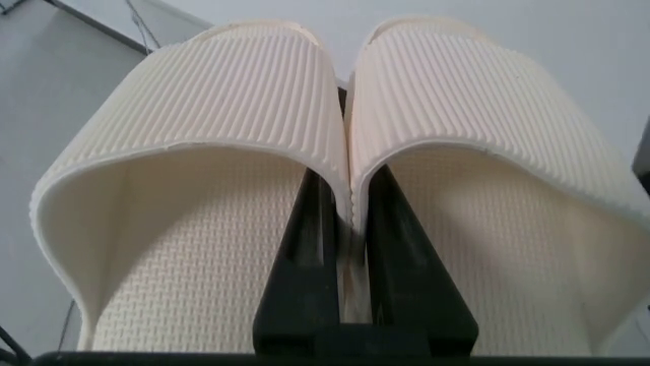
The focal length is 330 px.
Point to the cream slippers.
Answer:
[234,132]

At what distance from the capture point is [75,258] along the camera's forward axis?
0.179 metres

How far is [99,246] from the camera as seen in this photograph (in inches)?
7.57

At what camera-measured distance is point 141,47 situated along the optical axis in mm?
1019

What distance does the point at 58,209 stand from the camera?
16.1 cm

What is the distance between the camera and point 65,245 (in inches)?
6.71

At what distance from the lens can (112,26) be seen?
1004 millimetres

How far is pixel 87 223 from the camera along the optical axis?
189 mm

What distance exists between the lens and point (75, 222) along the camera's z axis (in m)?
0.181
